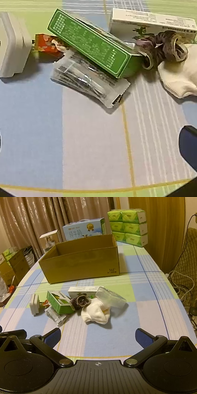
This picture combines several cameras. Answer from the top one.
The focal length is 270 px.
**Is the spot at pixel (125, 11) farther from the camera than the spot at pixel (153, 9)? True or false?**
false

**please estimate depth for the spot at pixel (106, 76)**
Roughly 31.2 centimeters.

**What's the camera depth reading for the spot at pixel (30, 120)?**
Around 29.5 centimeters.

**Where along the depth axis is the spot at pixel (81, 49), counting from the camera?**
31.4 centimeters.

**Looking at this photo, what's the depth of the spot at pixel (2, 79)?**
Looks like 31.9 centimeters.

